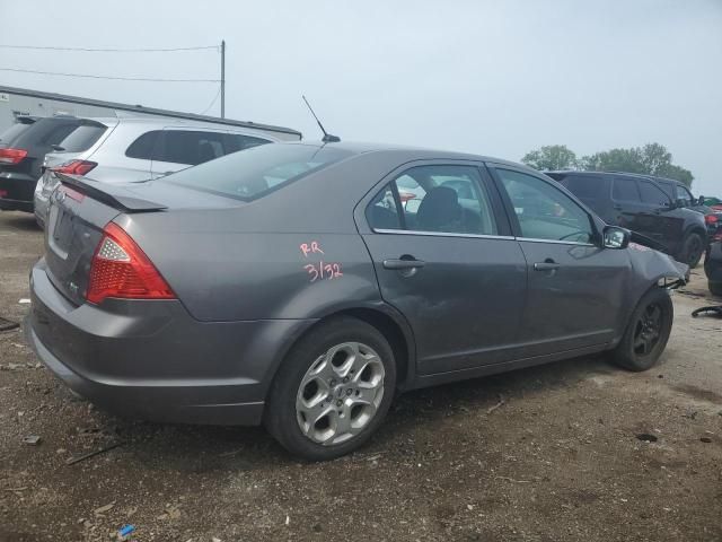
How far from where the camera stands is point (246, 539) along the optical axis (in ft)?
7.67

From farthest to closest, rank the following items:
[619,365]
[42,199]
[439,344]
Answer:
[42,199]
[619,365]
[439,344]

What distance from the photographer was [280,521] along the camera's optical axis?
8.10 ft

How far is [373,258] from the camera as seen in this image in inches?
118

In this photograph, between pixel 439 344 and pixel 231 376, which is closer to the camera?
pixel 231 376

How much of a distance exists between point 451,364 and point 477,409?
20.7 inches

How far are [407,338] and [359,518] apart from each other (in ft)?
3.08

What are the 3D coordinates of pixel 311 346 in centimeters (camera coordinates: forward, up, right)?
(278, -33, -22)

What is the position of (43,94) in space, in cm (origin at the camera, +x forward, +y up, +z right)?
(1739, 489, -879)

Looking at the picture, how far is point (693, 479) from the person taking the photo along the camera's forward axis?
3.08 metres

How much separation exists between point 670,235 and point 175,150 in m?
8.72

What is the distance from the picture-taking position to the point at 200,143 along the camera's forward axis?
315 inches

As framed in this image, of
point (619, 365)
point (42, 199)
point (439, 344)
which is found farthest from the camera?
point (42, 199)

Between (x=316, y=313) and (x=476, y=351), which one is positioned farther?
(x=476, y=351)

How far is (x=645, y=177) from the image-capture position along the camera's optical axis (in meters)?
11.4

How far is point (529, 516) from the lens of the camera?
104 inches

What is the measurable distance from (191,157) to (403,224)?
5.32m

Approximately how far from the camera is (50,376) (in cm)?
366

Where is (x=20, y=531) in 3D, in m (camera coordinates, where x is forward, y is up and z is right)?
(2.28, -0.94, -1.24)

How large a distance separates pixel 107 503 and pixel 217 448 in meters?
0.60

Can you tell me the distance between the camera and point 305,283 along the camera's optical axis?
2742 millimetres

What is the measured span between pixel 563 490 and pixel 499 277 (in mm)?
1173

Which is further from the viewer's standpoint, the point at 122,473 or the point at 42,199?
the point at 42,199
